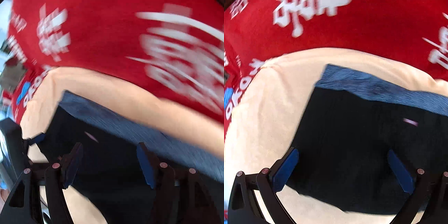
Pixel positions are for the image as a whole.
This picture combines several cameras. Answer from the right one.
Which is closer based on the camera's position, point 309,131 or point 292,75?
point 309,131

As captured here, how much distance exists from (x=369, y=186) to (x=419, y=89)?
191 millimetres

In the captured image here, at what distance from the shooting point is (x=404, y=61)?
0.614 feet

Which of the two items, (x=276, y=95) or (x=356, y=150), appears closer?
(x=356, y=150)

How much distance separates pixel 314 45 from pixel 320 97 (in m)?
0.166

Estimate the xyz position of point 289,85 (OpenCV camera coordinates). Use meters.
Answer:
(-0.100, -0.057, 0.206)

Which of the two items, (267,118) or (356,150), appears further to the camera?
(267,118)

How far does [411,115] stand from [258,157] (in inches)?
11.24

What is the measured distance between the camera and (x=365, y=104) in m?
0.146

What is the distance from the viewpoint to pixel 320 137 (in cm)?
13.7

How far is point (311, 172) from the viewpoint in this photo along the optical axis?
0.391 ft

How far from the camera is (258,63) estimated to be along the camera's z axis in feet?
1.104

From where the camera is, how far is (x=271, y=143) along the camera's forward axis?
16.5 cm

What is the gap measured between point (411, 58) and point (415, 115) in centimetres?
14.8

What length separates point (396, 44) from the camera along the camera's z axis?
6.54 inches

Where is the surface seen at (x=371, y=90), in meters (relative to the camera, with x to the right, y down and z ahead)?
(0.052, -0.033, 0.152)

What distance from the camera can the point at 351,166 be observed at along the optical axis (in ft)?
0.376
